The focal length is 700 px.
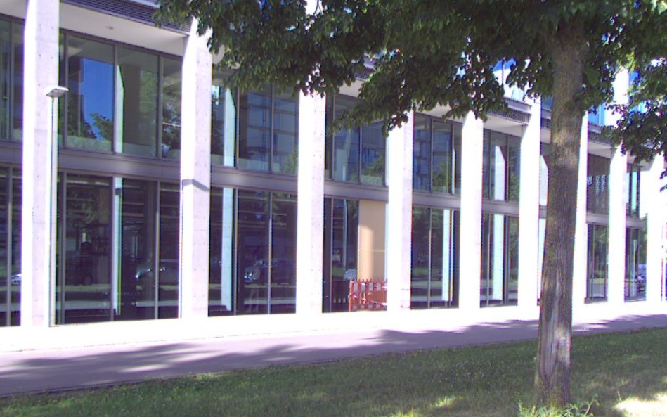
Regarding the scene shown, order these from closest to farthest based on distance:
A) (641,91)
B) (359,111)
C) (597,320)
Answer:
(359,111)
(641,91)
(597,320)

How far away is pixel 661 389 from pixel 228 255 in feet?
49.0

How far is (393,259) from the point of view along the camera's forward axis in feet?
70.7

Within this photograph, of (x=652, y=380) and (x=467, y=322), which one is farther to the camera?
(x=467, y=322)

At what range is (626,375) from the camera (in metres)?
9.33

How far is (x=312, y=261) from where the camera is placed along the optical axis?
18727 mm

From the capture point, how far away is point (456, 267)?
29047 millimetres

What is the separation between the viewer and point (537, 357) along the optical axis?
650cm

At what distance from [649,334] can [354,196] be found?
398 inches

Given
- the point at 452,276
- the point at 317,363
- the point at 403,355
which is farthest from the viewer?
the point at 452,276

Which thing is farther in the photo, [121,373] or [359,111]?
[121,373]

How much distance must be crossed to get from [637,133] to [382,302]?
1038 cm

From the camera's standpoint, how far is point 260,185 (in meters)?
20.0

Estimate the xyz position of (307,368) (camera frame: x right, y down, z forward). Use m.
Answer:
(-0.37, 2.19, 9.78)

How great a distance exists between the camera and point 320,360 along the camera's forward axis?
34.8 ft

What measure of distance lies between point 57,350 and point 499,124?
69.9 feet

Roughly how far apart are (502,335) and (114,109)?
410 inches

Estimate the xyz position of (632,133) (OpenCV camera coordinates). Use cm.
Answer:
(601, -142, 1468)

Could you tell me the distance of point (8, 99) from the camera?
50.0 ft

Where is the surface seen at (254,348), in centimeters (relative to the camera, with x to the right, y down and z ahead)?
(-132, 223, 1136)

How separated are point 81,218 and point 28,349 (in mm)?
56128

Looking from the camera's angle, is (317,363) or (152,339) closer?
(317,363)

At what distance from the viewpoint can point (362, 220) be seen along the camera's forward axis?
75.5 ft
